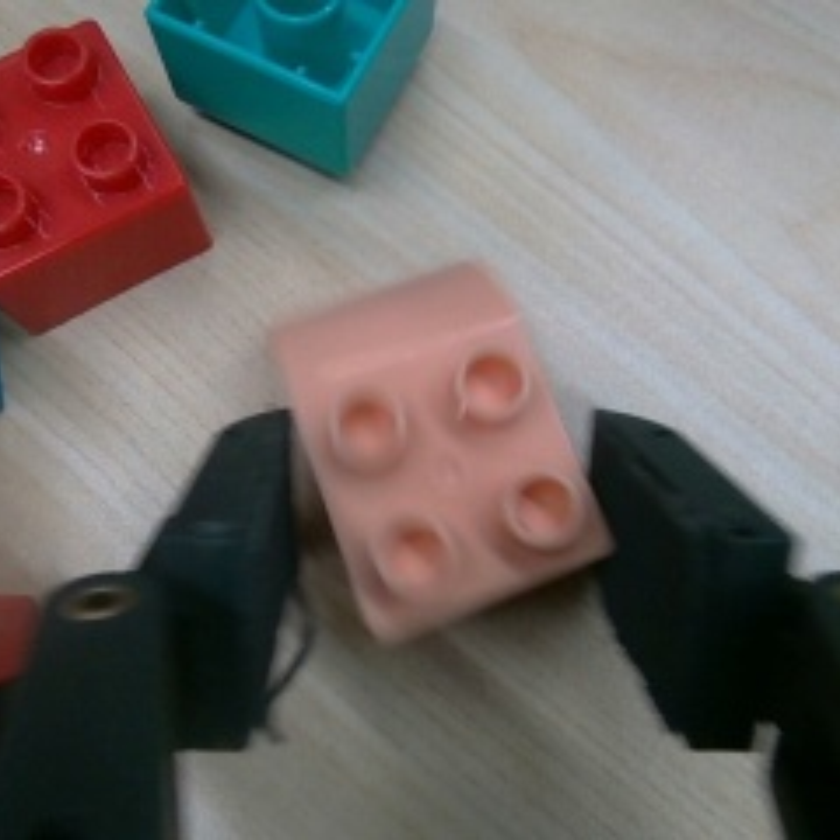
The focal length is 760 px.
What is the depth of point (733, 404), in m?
0.117
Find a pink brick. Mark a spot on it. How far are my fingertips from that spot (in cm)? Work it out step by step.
Where the fingertips would meet: pixel (436, 478), depth ≈ 11.2 cm
Pink brick: pixel (463, 509), depth ≈ 9.8 cm
Ahead = object depth - fingertip depth = 9.8 - 11.2 = -1.4 cm
Right of the fingertips ≈ 0.2 cm
Down from the fingertips ≈ 0.3 cm
Distance = √(ahead² + right² + down²) = √((-1.4)² + 0.2² + 0.3²) = 1.4 cm
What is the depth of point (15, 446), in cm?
11.3
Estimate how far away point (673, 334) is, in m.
0.120
